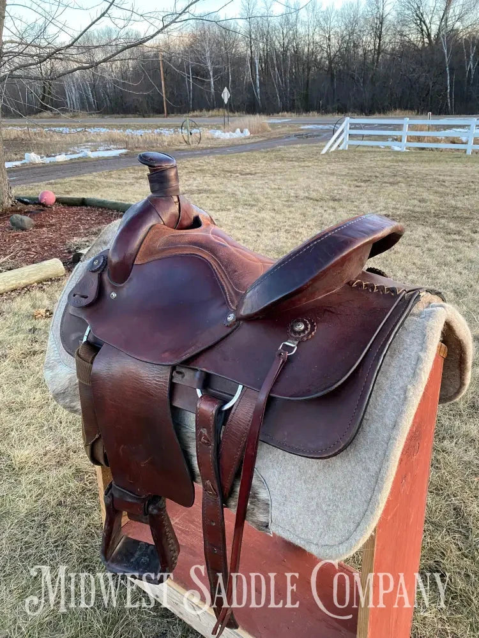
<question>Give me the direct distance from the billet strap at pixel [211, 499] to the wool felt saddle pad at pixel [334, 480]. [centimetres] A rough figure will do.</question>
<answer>About 25 cm, straight-line.</answer>
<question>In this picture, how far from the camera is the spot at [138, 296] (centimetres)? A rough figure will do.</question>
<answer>Depth: 117 cm.</answer>
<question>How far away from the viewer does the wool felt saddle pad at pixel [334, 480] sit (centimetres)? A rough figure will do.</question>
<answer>Somewhere near 89 cm.</answer>
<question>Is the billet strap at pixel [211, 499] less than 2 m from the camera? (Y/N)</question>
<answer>Y</answer>
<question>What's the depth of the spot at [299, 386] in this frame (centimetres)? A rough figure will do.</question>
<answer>Roughly 90 cm.</answer>
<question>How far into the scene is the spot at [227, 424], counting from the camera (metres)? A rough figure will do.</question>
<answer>Depth: 0.96 m.</answer>
